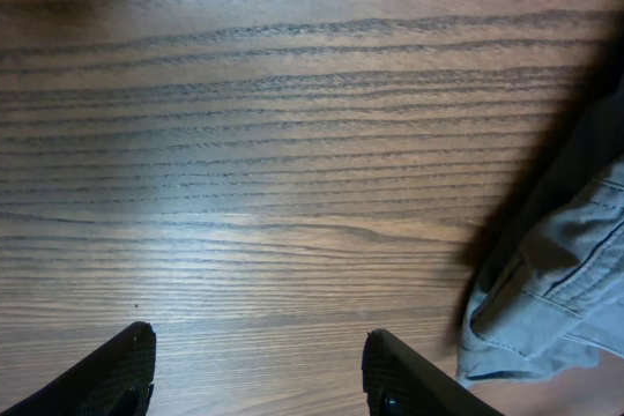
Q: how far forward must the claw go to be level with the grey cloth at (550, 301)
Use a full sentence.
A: Measured along the approach axis, the fingertips are short of the grey cloth at (550, 301) by 8.2cm.
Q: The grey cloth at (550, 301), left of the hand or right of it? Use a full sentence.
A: With the gripper as reference, the grey cloth at (550, 301) sits to the right.
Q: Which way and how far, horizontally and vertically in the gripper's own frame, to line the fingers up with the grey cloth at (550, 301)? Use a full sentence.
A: It's 15.1cm to the right and 5.6cm down in the gripper's frame.
